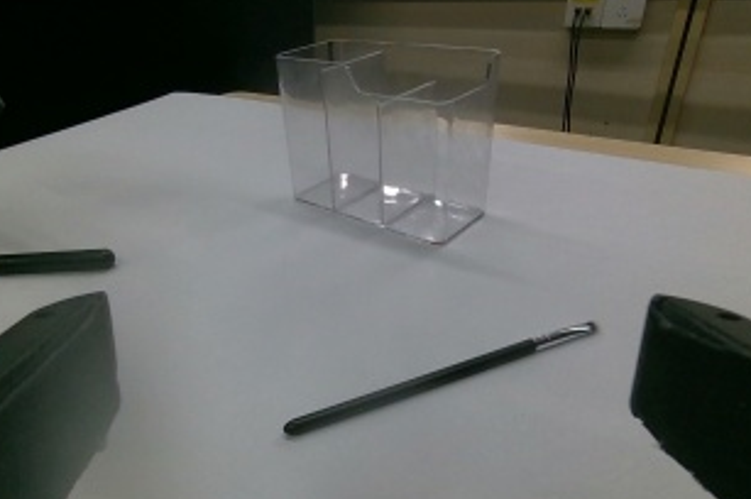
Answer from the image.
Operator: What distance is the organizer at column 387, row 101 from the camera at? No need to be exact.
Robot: 290 mm
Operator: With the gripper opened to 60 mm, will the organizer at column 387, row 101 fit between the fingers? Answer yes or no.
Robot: No
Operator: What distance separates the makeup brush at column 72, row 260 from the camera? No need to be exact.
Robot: 320 mm
